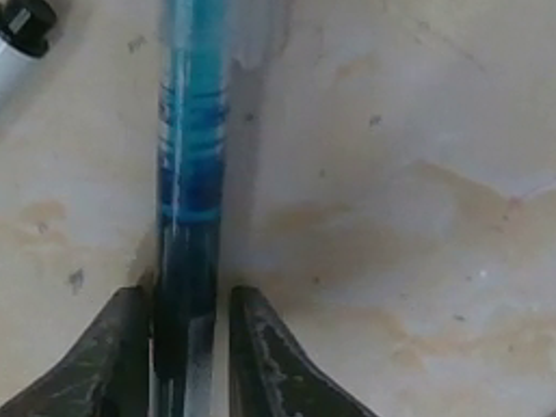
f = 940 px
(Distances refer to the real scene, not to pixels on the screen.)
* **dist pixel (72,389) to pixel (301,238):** 57 mm
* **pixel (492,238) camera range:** 147 mm
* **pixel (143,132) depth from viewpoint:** 136 mm
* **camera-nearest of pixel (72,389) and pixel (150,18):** pixel (72,389)
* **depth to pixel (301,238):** 146 mm
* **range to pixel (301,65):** 132 mm
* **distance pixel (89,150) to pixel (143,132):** 9 mm
